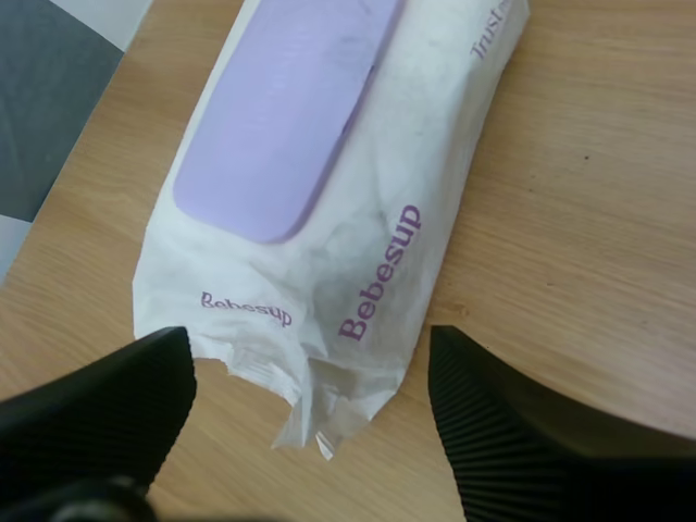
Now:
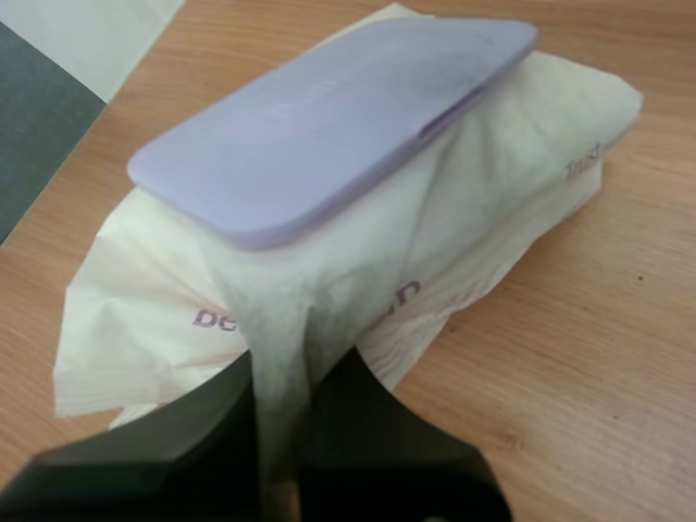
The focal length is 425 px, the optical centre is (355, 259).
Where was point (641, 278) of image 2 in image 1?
[587, 158]
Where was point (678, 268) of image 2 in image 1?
[623, 145]
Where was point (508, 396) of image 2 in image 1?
[458, 272]
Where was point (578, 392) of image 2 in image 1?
[519, 265]
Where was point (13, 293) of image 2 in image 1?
[66, 225]
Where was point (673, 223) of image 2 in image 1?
[624, 102]
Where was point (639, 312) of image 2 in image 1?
[582, 190]
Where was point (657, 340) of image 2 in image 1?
[595, 214]
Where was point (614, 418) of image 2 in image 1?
[549, 285]
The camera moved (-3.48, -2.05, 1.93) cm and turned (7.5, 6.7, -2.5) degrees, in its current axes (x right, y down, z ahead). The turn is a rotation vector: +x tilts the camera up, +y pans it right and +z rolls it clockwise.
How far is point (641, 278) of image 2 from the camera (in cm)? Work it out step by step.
Same point in image 1: (587, 158)
Lens distortion: small
Without the rotation = (587, 158) rotated by (-7.5, -6.7, 2.5) degrees = (525, 228)
Disparity in x = 525 - 641 = -116 px
Pixels from centre = 525 - 355 = 170 px
Depth = (focal length * move right - pixels from centre * move ahead) / disparity = (425 * (-3.48) - 170 * 1.93) / (-116) = (-1479 - 328.1) / (-116) = -1807.1 / (-116) = 15.6 cm
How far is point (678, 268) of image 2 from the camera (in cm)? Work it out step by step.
Same point in image 1: (623, 145)
Lens distortion: small
Without the rotation = (623, 145) rotated by (-7.5, -6.7, 2.5) degrees = (556, 218)
Disparity in x = 556 - 678 = -122 px
Pixels from centre = 556 - 355 = 201 px
Depth = (focal length * move right - pixels from centre * move ahead) / disparity = (425 * (-3.48) - 201 * 1.93) / (-122) = (-1479 - 387.93) / (-122) = -1866.93 / (-122) = 15.3 cm
